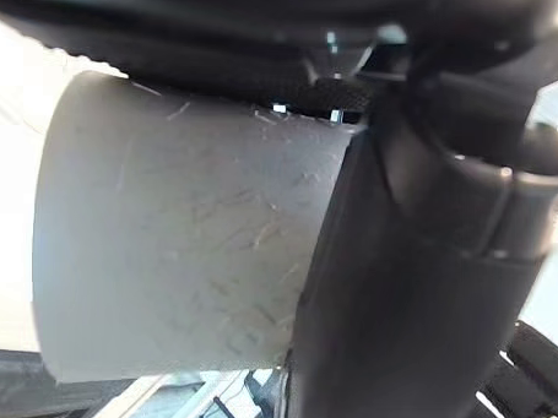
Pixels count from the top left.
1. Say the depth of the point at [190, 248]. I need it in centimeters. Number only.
8.3
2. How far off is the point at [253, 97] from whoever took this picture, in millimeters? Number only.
84
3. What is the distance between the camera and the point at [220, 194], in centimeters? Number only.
8.4
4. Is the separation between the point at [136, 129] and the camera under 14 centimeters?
Yep
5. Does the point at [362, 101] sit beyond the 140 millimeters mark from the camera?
Nope
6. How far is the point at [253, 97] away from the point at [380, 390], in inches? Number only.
2.6
